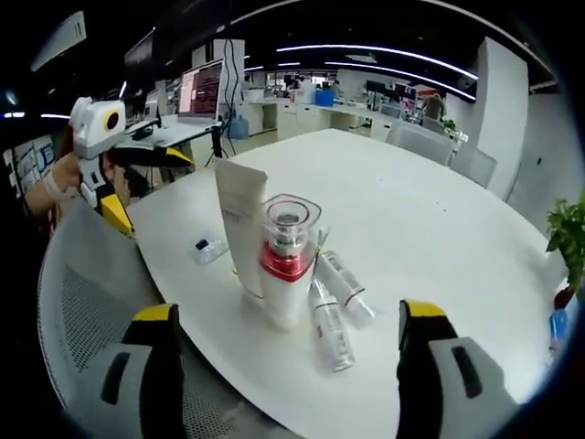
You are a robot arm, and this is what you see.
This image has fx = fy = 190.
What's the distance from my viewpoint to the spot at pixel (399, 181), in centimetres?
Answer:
54.0
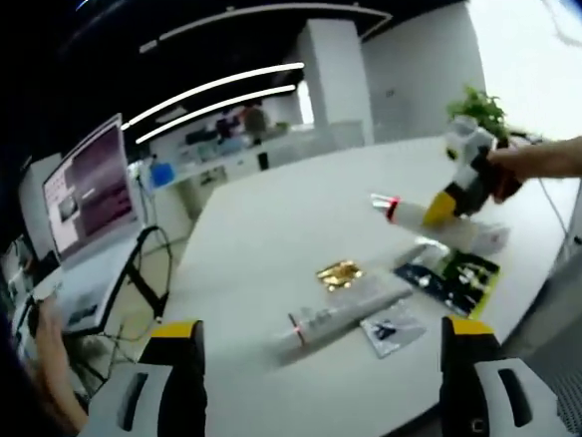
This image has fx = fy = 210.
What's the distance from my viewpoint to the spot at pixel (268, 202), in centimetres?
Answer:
66.7
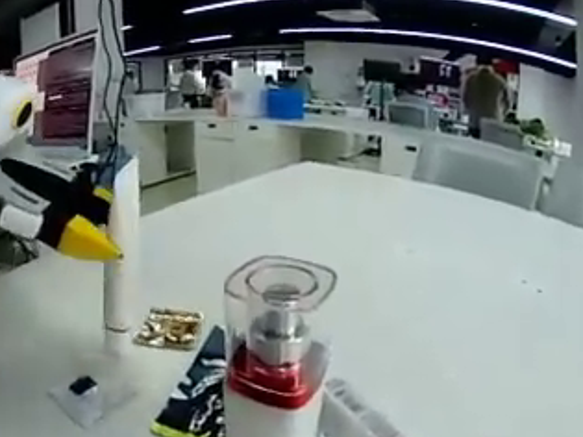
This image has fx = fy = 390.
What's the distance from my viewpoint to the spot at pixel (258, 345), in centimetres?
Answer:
14.4
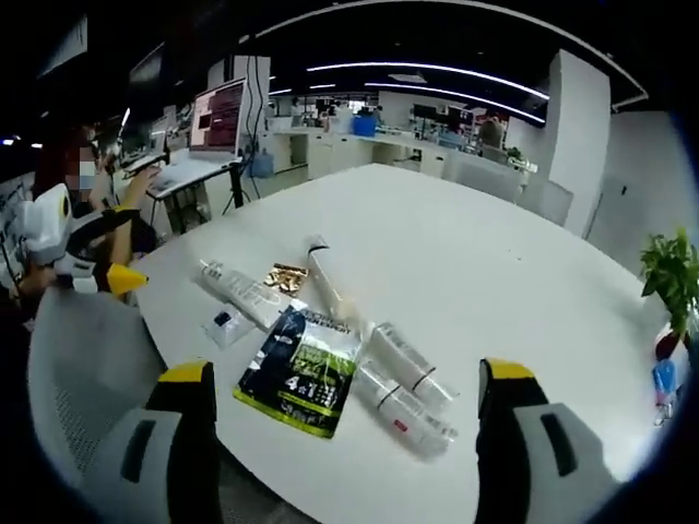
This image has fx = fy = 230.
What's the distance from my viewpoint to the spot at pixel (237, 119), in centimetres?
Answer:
46.5
